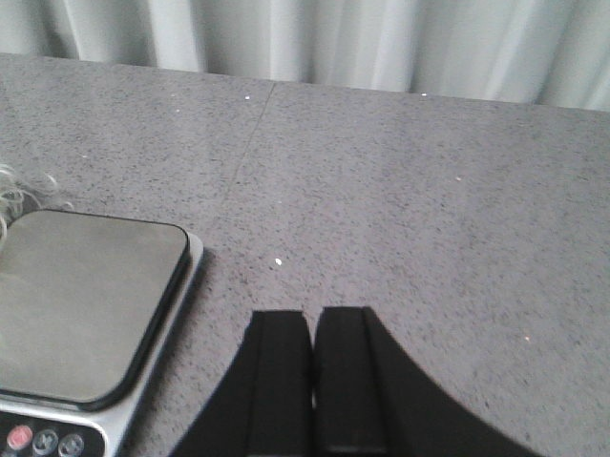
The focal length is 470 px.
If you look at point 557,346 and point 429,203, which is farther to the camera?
point 429,203

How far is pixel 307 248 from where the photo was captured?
39.1 centimetres

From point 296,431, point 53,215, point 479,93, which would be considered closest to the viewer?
point 296,431

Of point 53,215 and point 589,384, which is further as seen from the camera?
point 53,215

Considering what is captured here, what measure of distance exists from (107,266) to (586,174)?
45.3cm

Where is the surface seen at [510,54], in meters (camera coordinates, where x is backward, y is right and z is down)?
(-0.546, 0.238, -0.201)

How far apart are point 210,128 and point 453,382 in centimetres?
35.7

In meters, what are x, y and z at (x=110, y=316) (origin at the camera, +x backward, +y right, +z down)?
(-0.295, -0.121, 0.055)

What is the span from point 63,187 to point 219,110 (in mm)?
192

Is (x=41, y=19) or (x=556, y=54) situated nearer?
(x=556, y=54)

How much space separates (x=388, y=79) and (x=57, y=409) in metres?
0.49

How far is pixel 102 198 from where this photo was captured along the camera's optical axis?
427 millimetres

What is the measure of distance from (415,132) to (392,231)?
0.17 m

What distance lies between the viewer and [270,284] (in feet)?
1.19

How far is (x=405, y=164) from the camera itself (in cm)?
48.1

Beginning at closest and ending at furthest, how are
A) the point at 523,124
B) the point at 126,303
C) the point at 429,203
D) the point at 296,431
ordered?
1. the point at 296,431
2. the point at 126,303
3. the point at 429,203
4. the point at 523,124

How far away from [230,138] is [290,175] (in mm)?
89

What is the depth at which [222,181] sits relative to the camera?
451 mm

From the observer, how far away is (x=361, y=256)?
15.25 inches

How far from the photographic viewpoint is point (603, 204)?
0.45 meters

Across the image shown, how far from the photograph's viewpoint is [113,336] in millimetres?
286

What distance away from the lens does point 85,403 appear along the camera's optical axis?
0.26 meters

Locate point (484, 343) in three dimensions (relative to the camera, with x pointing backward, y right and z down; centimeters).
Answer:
(-33.3, 12.5, 8.0)
